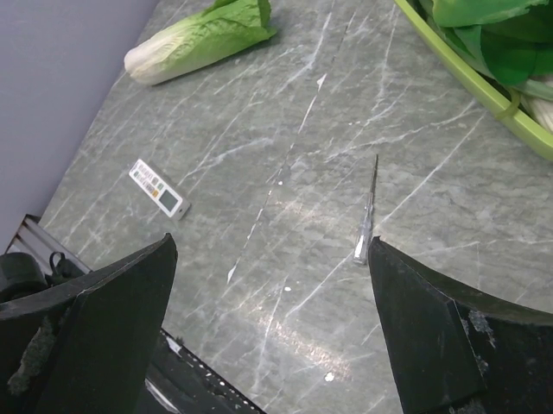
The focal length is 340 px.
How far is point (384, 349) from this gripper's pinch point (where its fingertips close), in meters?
0.26

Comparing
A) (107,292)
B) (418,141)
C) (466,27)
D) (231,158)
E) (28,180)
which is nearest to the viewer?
(107,292)

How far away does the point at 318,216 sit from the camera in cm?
42.6

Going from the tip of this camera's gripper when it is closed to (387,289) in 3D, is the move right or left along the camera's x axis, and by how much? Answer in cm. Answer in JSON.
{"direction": "right", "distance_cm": 4.3}

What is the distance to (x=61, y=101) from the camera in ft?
2.32

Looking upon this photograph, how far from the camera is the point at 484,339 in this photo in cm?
6.4

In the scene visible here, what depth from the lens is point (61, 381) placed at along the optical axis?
75 mm

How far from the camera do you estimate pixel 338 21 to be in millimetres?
510

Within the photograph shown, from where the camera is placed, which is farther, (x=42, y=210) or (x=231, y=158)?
(x=42, y=210)

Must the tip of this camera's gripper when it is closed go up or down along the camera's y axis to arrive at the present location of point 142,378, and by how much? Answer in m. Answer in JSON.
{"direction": "down", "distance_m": 0.042}

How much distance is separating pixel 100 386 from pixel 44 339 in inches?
1.17

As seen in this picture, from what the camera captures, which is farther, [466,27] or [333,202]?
[333,202]

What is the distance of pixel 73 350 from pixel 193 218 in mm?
447

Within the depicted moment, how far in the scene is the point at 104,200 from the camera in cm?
63.0

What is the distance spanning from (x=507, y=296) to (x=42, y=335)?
0.36m

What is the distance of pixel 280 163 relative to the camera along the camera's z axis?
0.48 meters

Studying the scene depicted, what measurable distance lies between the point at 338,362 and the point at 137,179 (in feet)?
1.40

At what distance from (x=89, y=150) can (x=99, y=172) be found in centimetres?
7.9

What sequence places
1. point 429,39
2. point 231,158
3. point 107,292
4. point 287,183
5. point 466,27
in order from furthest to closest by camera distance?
point 231,158 > point 287,183 > point 429,39 > point 466,27 > point 107,292

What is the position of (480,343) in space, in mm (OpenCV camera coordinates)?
(38, 27, 65)

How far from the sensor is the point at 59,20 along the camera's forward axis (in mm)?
663

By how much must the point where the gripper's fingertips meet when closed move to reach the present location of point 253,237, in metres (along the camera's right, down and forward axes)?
(-0.034, 0.025, 0.310)

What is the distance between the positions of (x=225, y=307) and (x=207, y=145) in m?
0.26

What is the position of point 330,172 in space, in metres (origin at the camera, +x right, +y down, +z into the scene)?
(0.061, -0.041, 0.437)

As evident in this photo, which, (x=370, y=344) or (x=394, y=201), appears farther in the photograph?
(x=394, y=201)

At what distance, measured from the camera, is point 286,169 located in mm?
469

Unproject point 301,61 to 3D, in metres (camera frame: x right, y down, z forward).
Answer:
(0.028, -0.219, 0.517)
